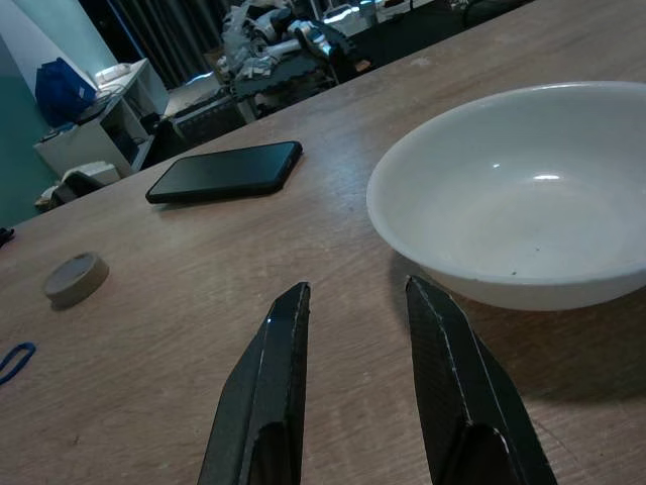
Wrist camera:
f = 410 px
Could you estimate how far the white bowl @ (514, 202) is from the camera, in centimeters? 23.1
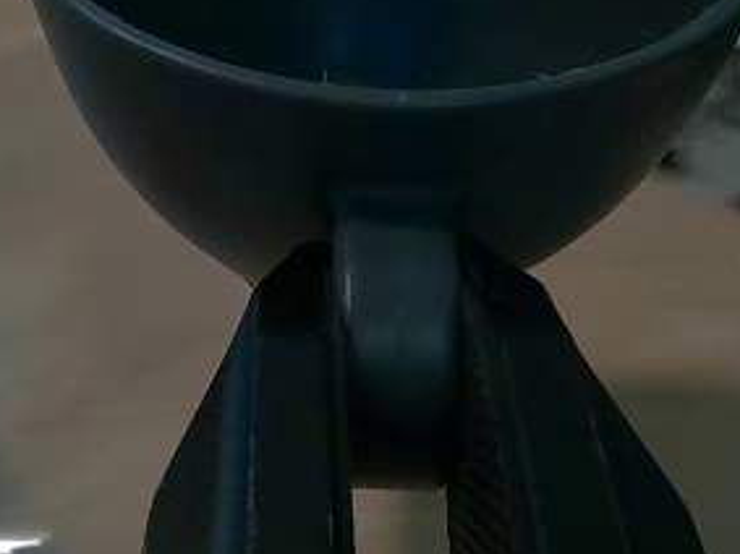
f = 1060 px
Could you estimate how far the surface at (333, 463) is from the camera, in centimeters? 7.5
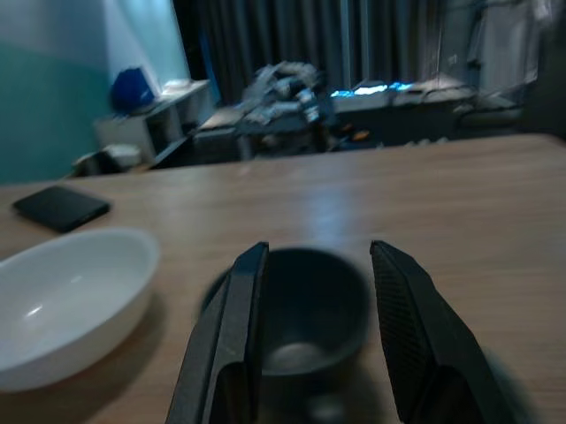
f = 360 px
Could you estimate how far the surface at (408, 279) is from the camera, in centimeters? 8.2
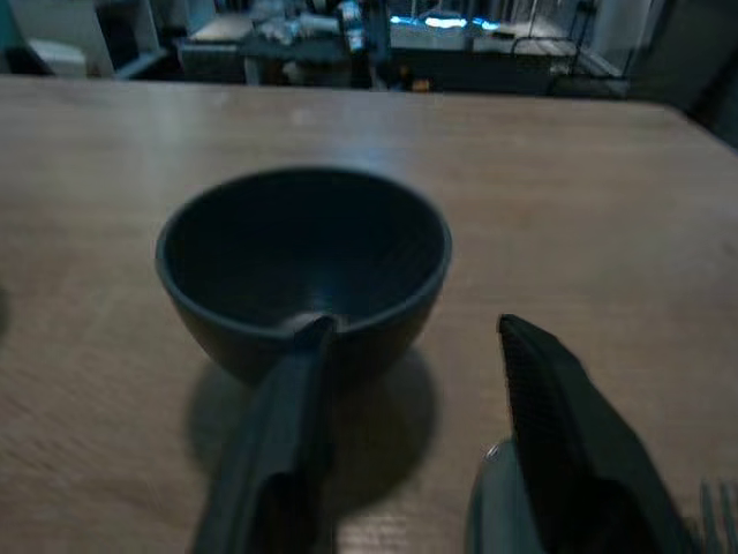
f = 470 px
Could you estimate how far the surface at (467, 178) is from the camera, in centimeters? 31.6
